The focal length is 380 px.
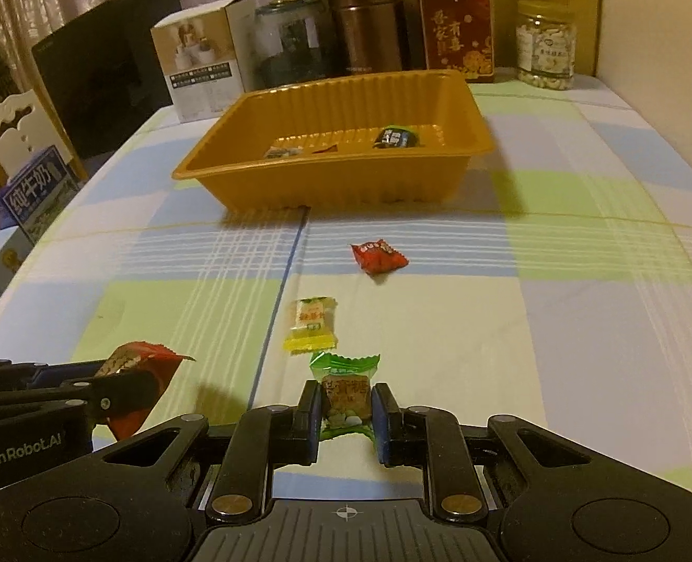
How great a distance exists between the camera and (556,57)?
456 mm

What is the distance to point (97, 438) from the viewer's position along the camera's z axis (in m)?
0.213

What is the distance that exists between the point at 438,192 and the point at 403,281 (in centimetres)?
9.6

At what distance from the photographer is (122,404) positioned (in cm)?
14.6

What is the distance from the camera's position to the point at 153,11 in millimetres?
685

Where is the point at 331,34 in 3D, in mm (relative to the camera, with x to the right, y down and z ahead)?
(-22, -381, 516)

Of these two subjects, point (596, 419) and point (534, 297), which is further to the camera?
point (534, 297)

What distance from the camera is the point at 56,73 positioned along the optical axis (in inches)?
26.27

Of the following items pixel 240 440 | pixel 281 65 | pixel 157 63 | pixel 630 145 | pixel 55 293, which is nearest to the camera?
pixel 240 440

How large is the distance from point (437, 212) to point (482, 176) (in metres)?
0.075

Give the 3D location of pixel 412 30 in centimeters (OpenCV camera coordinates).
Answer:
(10.6, -40.7, 53.3)

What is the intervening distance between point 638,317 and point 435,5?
482 millimetres

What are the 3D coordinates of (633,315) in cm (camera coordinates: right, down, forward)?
(20.1, 2.2, 21.8)

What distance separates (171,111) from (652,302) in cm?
78.1

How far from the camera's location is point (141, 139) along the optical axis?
57.7 centimetres

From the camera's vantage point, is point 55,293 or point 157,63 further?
point 157,63

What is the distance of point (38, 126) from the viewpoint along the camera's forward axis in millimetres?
1049

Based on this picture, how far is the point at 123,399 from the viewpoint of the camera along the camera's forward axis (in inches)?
5.82

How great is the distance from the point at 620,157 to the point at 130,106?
3.111 feet

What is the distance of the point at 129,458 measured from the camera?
0.223 ft

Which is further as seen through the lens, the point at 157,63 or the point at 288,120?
the point at 157,63

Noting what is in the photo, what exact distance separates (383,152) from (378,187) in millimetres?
47

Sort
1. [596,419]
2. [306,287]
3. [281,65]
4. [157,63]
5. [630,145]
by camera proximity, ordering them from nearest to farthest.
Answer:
[596,419], [306,287], [630,145], [281,65], [157,63]
